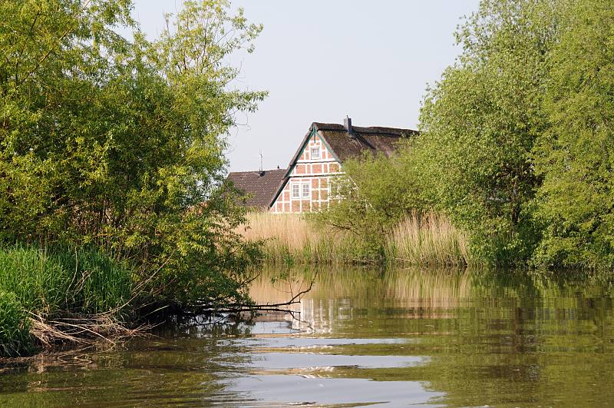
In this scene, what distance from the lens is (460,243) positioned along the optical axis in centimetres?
3575

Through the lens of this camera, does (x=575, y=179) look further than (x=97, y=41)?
Yes

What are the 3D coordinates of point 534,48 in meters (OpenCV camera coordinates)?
(8.41, -5.73, 34.25)

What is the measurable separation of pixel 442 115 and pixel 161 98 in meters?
19.1

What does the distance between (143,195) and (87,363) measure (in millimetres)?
4187

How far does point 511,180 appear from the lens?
3378 cm

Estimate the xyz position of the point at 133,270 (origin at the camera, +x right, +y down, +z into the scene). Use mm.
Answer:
(-2925, 1123, 15602)

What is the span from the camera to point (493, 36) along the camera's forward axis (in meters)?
37.1

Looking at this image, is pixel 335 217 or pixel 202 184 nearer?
pixel 202 184

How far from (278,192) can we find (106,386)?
54.8 metres

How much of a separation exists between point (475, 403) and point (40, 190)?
8.33 m

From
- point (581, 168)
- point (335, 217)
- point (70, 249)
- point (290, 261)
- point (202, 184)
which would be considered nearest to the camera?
point (70, 249)

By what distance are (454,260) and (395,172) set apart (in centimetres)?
597

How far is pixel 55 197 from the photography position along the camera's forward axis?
15781 mm

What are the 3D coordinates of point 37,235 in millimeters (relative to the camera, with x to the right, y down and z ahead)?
(-4523, 528, 15547)

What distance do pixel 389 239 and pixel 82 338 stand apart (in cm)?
2549

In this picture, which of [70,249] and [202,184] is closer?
[70,249]

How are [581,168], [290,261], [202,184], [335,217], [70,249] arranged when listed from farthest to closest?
[335,217] > [581,168] > [290,261] > [202,184] > [70,249]

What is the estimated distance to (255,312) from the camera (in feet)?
62.4

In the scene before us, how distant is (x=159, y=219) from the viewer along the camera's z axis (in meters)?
16.0

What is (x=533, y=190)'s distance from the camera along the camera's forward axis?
107 feet

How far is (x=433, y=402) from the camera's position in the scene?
909 centimetres

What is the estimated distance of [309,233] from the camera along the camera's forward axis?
40.7 meters
